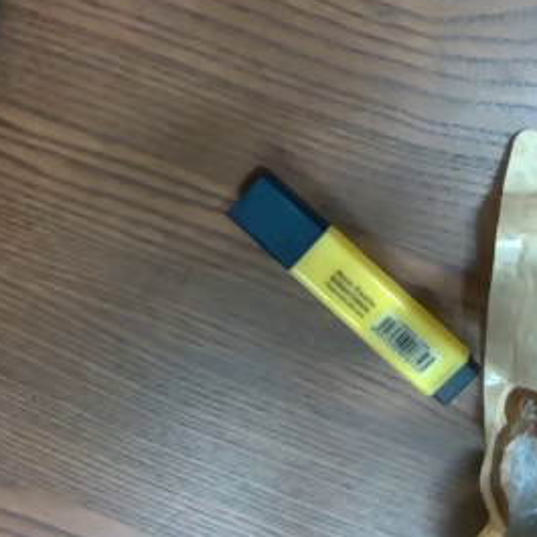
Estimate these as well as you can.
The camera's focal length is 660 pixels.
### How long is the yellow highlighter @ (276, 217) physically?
I'd say 11.4 centimetres.

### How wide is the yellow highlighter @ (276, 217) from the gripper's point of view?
Roughly 2.4 centimetres.

